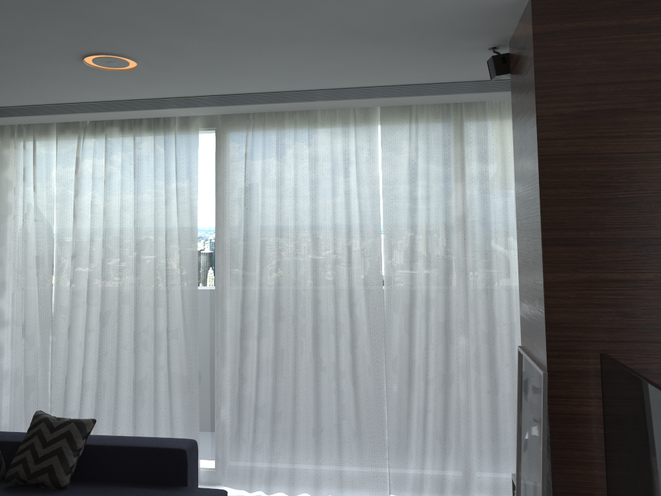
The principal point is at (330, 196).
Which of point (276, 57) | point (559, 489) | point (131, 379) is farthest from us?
point (131, 379)

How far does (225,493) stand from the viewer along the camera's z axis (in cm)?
313

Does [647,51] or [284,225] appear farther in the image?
[284,225]

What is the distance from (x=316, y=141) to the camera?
3850 mm

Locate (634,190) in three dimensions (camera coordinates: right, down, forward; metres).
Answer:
(1.05, -0.02, 1.98)

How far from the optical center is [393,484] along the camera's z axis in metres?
3.65

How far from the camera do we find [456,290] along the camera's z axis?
146 inches

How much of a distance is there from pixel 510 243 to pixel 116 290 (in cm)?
276

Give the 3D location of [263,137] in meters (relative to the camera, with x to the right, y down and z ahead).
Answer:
(-0.47, -0.41, 3.94)

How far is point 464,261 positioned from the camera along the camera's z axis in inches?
145

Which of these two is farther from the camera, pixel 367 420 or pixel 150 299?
pixel 150 299

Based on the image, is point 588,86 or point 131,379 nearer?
point 588,86

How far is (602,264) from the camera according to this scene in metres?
1.98

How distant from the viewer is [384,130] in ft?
12.6

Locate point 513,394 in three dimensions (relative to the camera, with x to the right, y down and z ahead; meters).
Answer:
(1.15, 1.24, 3.57)

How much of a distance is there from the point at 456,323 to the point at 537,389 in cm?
158

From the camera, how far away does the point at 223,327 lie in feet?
12.7

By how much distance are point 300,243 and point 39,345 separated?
207cm

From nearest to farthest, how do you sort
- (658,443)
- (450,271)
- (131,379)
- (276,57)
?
(658,443) → (276,57) → (450,271) → (131,379)

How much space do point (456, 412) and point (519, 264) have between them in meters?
1.61

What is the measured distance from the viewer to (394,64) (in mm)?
2875

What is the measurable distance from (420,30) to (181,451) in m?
2.62

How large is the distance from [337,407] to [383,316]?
662mm
